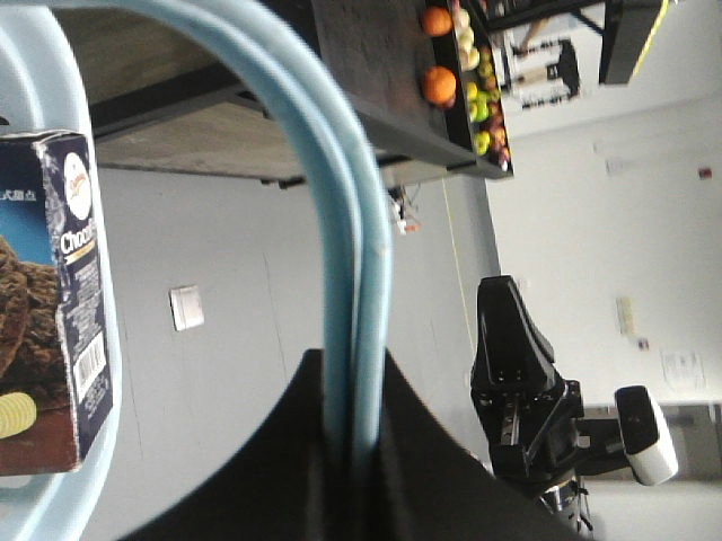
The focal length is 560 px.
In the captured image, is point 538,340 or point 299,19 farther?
point 299,19

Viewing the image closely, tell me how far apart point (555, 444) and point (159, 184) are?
1331 mm

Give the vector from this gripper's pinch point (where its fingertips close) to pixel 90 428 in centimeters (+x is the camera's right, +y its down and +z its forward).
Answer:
(-10.1, 4.1, 9.9)

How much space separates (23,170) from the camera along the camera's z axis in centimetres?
18.7

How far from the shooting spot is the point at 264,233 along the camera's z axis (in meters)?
1.957

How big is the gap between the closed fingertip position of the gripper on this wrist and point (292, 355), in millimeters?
1909

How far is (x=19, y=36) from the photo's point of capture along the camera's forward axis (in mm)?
218

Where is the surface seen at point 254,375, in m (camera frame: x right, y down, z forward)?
(-0.292, 0.406, 1.750)

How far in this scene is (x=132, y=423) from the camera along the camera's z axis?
4.211 feet

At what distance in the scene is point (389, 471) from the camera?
7.3 centimetres

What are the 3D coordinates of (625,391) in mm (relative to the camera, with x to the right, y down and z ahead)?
(192, 100, 388)

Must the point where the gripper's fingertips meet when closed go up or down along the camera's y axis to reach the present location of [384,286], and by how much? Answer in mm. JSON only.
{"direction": "up", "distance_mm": 24}

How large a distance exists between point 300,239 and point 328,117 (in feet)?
6.963

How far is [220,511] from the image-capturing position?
0.063 m

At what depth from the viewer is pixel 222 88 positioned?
80.6 cm

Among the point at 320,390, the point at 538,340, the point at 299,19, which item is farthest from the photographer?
the point at 299,19

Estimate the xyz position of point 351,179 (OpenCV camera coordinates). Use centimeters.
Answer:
(0.1, -1.0, 8.5)

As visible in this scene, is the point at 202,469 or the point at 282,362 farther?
the point at 282,362

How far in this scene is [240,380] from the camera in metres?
1.682

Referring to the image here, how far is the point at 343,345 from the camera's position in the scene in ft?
0.295

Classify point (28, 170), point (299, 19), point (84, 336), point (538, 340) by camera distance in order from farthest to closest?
point (299, 19) > point (538, 340) > point (84, 336) > point (28, 170)

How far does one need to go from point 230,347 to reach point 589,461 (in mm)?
1386

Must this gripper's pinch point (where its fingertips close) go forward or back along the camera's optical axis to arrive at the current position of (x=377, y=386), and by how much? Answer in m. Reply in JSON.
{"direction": "back", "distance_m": 0.029}

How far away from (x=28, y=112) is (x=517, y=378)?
1.071 feet

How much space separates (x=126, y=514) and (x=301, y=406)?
4.438ft

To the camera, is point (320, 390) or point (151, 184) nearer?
point (320, 390)

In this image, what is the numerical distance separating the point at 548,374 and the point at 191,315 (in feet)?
4.212
